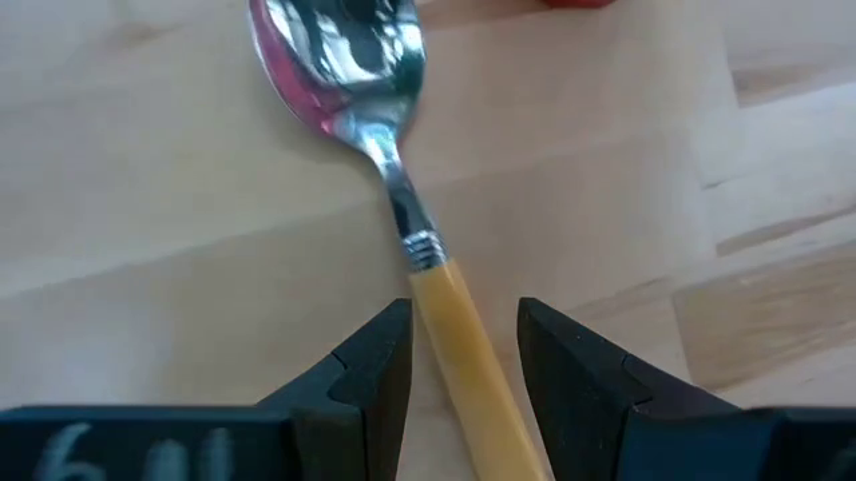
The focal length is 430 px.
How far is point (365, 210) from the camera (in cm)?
12.1
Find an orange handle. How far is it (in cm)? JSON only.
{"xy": [503, 453], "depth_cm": 12.2}
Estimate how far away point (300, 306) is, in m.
0.117
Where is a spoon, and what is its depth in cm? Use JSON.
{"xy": [340, 51], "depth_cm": 10.9}
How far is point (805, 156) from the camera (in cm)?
15.3
